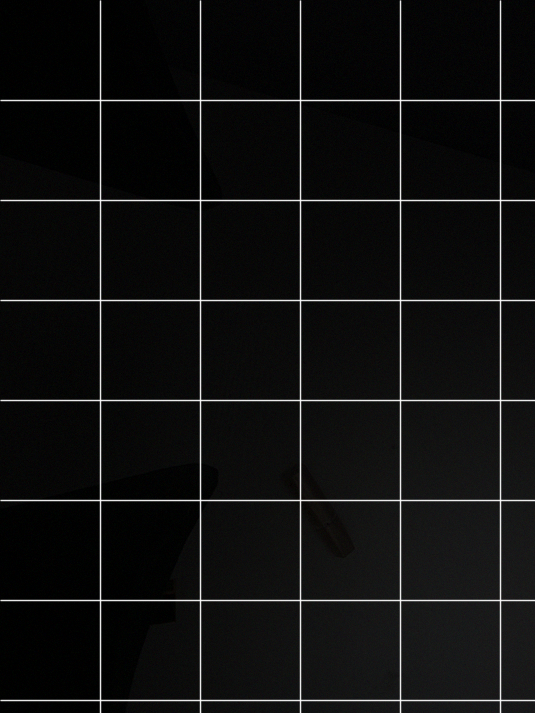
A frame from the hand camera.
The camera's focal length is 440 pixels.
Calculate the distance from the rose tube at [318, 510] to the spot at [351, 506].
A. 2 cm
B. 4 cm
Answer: B.
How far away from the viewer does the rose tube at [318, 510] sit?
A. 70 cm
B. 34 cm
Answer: B.
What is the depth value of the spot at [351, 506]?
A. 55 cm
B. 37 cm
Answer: B.
